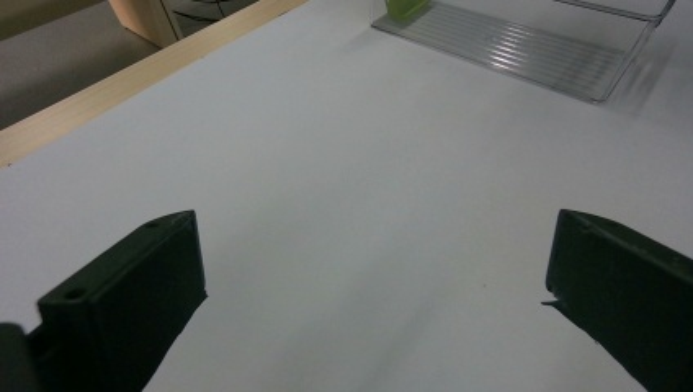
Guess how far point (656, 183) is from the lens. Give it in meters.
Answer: I'd say 0.255 m.
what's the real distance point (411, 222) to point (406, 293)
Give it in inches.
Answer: About 2.0 in apart.
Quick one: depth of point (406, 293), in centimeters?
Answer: The depth is 21.3 cm.
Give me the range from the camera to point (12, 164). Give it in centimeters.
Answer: Its depth is about 29.6 cm.
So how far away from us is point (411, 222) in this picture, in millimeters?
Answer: 243 mm.
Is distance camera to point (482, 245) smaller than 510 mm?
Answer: Yes.
